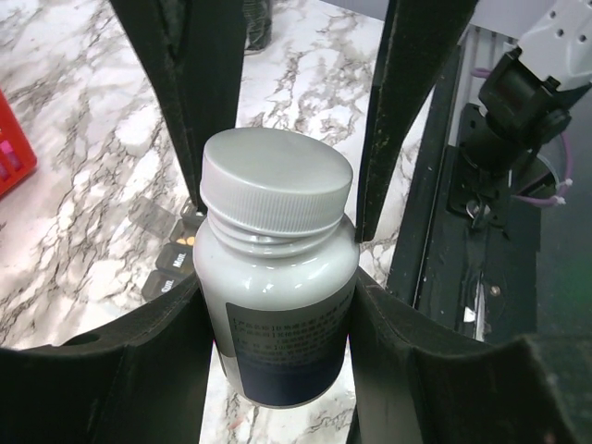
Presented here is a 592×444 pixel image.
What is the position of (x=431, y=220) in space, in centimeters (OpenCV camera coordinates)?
(15.7, -0.7, 42.6)

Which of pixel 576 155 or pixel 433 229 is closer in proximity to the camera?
pixel 433 229

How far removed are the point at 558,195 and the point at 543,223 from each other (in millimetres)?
50

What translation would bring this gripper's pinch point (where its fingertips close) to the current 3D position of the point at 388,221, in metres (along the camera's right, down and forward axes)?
(0.108, -0.024, 0.262)

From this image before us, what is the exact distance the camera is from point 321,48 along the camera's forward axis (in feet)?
1.813

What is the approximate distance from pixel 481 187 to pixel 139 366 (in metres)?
0.458

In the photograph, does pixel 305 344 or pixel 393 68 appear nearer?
pixel 393 68

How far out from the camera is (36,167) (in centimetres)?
38.8

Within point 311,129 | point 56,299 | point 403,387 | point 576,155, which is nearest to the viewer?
point 403,387

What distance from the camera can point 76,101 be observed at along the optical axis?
0.442 metres

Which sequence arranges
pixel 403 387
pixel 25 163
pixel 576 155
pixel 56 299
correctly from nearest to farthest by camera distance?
pixel 403 387 < pixel 56 299 < pixel 25 163 < pixel 576 155

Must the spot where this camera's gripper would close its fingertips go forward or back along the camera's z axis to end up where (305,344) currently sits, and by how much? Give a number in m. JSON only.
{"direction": "back", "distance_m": 0.044}

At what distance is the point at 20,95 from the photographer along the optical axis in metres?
0.435

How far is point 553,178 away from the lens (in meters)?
0.478

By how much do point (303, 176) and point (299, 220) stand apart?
0.035 feet

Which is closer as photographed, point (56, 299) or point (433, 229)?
point (56, 299)

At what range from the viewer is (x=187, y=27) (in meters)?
0.079

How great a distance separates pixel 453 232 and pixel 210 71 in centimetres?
38.3

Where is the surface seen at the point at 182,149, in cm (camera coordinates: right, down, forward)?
(-3.1, -2.0, 9.5)

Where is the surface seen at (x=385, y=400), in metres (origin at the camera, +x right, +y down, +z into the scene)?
(0.019, 0.038, 0.079)

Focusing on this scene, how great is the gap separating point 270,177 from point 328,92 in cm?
46.1

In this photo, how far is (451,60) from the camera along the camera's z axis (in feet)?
1.921

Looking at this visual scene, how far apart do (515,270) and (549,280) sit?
4.0cm

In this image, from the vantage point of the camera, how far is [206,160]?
8.6 cm

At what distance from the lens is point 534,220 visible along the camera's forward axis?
43.5cm

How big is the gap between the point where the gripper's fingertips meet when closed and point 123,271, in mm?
254

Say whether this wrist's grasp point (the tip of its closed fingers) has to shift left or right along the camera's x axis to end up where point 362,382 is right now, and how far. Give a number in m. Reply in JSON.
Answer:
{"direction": "right", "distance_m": 0.025}
